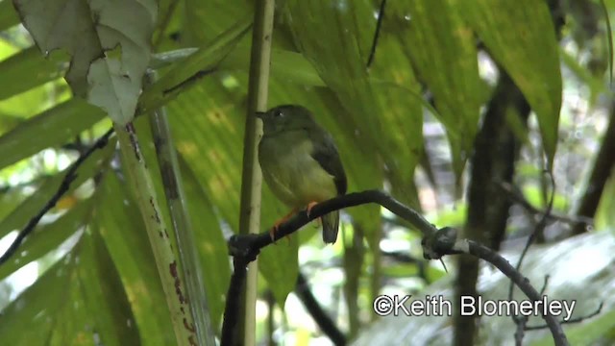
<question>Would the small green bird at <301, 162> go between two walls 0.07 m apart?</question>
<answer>yep</answer>
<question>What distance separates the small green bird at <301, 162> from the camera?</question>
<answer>0.849 m</answer>
